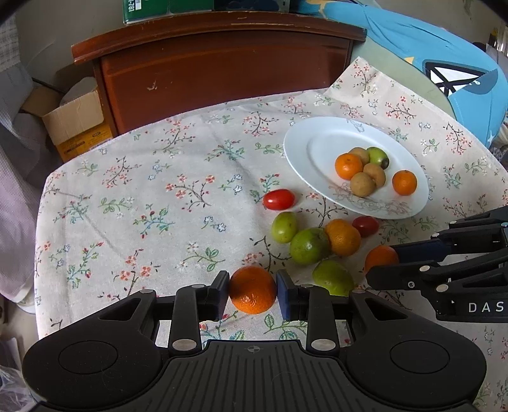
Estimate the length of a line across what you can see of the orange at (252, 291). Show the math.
Actual span: about 3.0 cm
Endpoints: (252, 266), (252, 314)
Span in pixels = 314 - 266 = 48 px
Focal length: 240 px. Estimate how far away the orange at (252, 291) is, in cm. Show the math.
Depth = focal length * actual span / span in pixels = 240 * 3.0 / 48 = 15.0 cm
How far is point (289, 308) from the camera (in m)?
0.104
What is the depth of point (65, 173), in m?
0.250
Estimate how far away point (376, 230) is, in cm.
21.4
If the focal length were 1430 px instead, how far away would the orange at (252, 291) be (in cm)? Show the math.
Depth = focal length * actual span / span in pixels = 1430 * 3.0 / 48 = 89.4 cm
